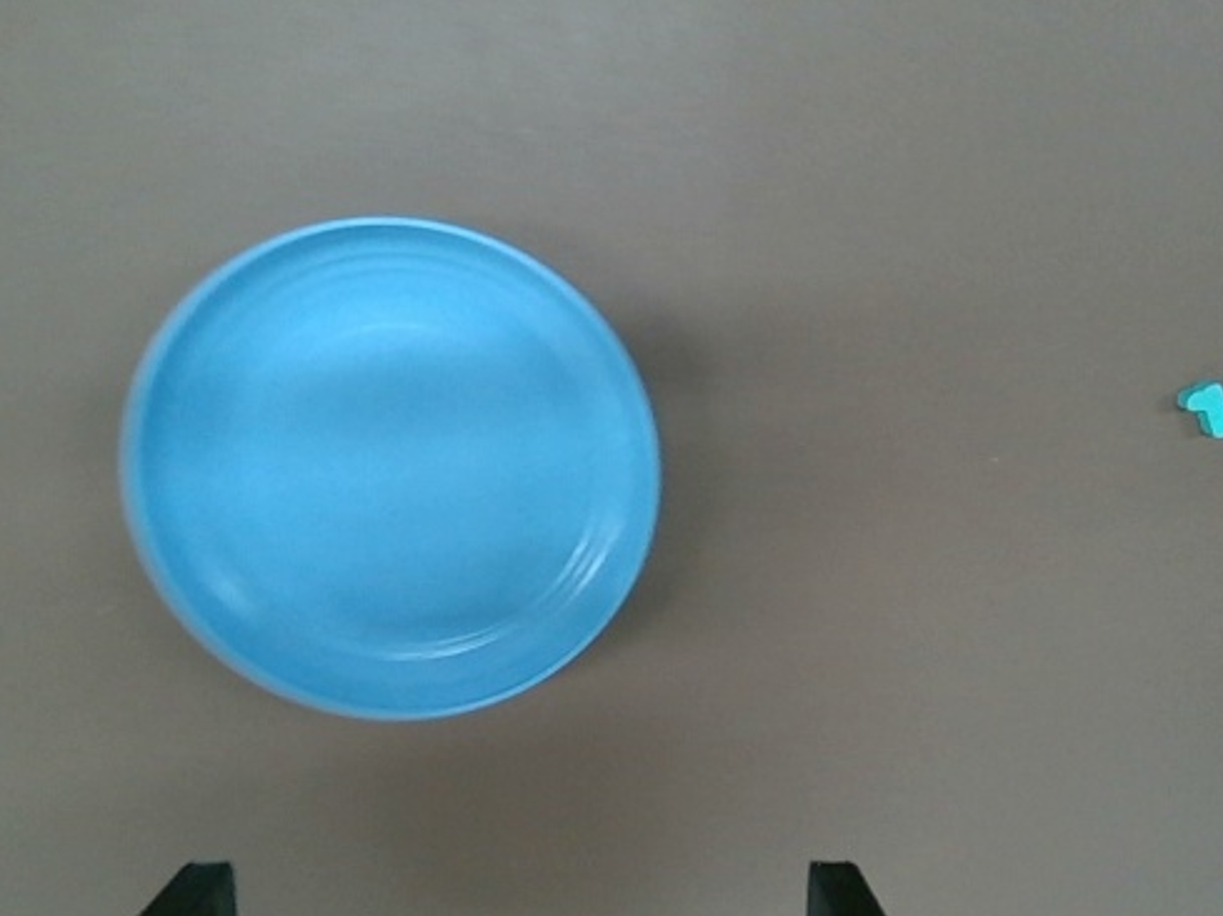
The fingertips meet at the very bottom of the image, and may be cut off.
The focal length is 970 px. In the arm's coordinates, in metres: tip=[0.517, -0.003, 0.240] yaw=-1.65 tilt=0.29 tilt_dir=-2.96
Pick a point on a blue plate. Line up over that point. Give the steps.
Blue plate: at (388, 464)
Spot straight below the gripper: (510, 462)
Offset right in the picture ≈ -0.047 m
Offset up in the picture ≈ 0.002 m
Picture right, in the arm's axes = (cos(yaw), sin(yaw)) = (cos(-1.65), sin(-1.65)) = (-0.079, -0.997)
Picture up, in the arm's axes = (-sin(yaw), cos(yaw)) = (0.997, -0.079)
Move = offset right × picture right + offset up × picture up = -0.047 × (-0.079, -0.997) + 0.002 × (0.997, -0.079) = (0.006, 0.047) m
Target = tip + move = (0.517, -0.003) + (0.006, 0.047) = (0.523, 0.044) m
Length of the move = √(0.006² + 0.047²) = 0.047 m
Lined up to begin with (within 0.02 m)? 0.047 ≥ 0.02, so no
